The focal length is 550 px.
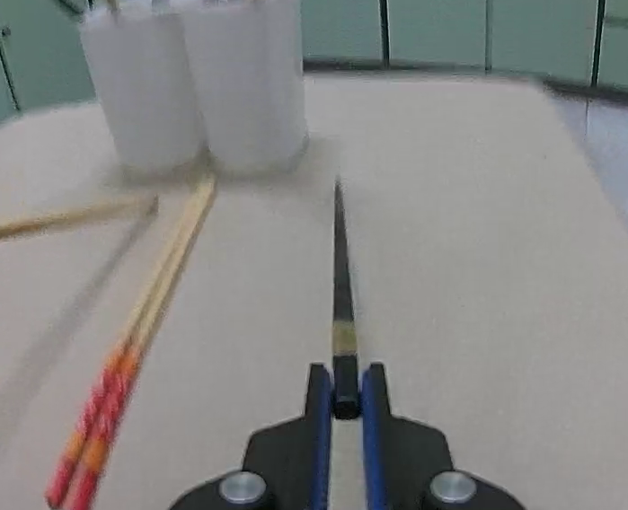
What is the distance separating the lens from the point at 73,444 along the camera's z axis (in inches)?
7.84

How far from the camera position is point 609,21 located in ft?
4.636

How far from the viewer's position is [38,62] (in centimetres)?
154.3

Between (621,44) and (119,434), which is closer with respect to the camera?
(119,434)

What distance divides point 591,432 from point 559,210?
15.2cm

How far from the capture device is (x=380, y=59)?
1861 mm

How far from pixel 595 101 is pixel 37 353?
1808mm

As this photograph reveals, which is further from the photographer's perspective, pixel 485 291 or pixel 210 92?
pixel 210 92

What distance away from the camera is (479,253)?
0.898ft

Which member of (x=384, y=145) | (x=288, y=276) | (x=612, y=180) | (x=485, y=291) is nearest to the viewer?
(x=485, y=291)

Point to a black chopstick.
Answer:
[343,254]

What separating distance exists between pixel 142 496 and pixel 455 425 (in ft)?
0.396

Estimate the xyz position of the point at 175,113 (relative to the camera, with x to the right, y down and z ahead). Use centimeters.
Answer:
(-9.6, -9.7, 36.2)

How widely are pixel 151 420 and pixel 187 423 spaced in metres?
0.016

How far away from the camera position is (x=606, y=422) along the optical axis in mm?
184

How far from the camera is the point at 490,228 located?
0.290m

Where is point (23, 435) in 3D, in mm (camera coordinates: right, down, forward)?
(-129, 79, 209)

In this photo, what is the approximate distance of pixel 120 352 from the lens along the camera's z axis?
23.9 centimetres
